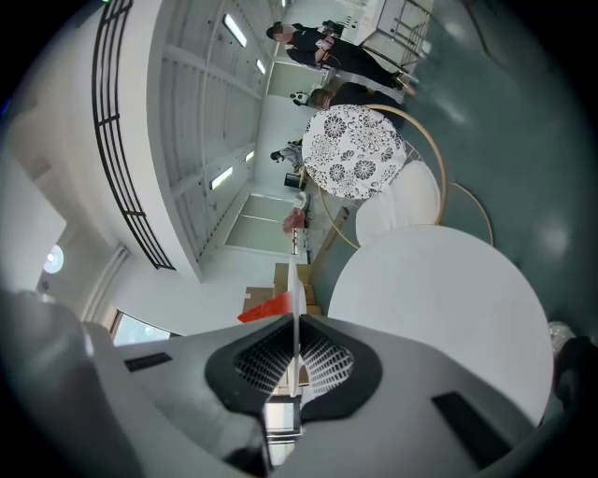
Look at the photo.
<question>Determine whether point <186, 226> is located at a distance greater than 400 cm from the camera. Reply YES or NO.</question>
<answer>NO.</answer>
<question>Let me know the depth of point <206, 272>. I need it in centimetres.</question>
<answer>272.2</answer>
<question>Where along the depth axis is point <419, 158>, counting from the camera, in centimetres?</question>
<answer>32.7</answer>
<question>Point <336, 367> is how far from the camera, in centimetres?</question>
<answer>6.4</answer>
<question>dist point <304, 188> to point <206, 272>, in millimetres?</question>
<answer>4434</answer>
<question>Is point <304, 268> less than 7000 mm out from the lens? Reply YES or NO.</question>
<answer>YES.</answer>
